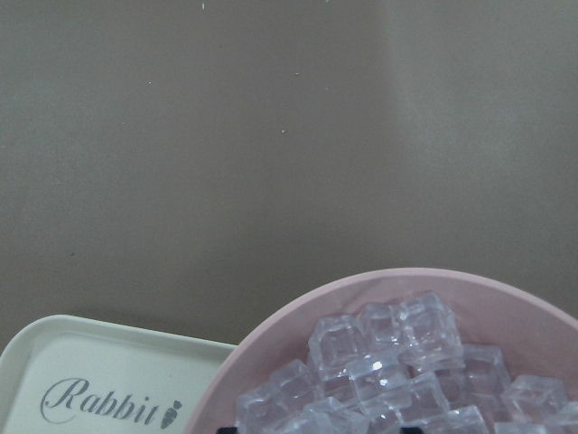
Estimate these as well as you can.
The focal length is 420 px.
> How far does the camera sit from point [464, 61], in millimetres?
Looks like 348 millimetres.
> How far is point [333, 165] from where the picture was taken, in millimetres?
318 millimetres.
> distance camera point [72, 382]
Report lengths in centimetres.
Depth: 26.6 centimetres.
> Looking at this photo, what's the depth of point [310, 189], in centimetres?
Point [310, 189] sits about 31.1 centimetres away.
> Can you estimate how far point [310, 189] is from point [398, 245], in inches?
The distance is about 3.0 inches.
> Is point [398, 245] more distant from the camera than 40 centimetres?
No.
